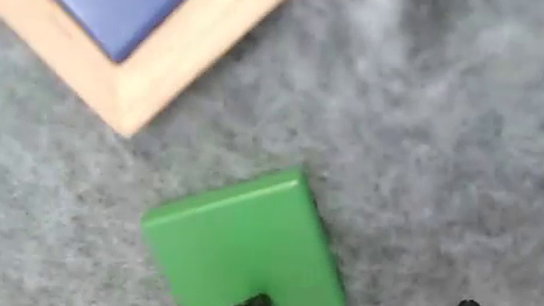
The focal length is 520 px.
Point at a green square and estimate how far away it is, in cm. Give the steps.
Location: (243, 248)
Edge pixels: (169, 284), (326, 237)
Size in the image = √((326 − 169)² + (284 − 237)²) = 164 px
Actual size ≈ 3.8 cm
Distance = focal length × actual size / size in the image = 520 × 3.8 / 164 = 12.0 cm
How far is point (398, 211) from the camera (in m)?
0.116
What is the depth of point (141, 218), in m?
0.115
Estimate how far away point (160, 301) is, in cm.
12.9
